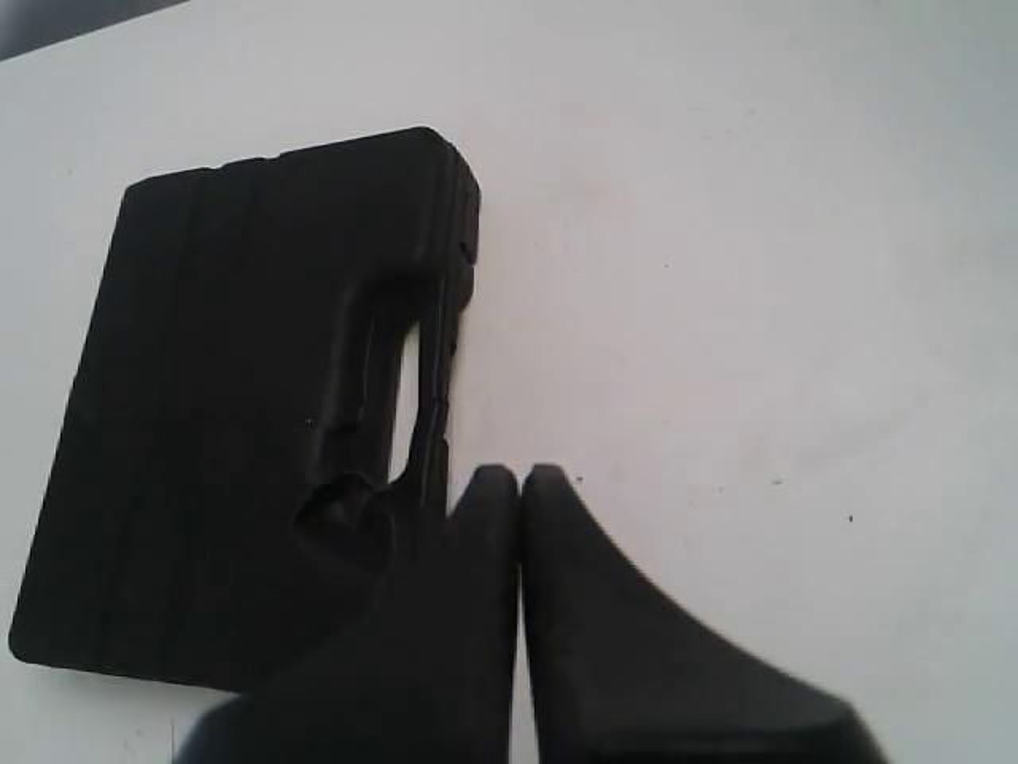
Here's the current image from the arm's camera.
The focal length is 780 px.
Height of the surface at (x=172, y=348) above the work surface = 5.6 centimeters
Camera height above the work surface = 35.6 centimeters
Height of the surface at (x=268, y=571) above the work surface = 5.6 centimeters
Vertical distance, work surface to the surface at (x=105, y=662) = 4.9 centimeters
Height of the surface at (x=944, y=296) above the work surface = 0.0 centimeters
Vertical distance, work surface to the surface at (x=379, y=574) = 5.6 centimeters
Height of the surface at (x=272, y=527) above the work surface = 5.6 centimeters
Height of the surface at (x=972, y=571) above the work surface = 0.0 centimeters
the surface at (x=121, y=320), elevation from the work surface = 5.5 centimeters
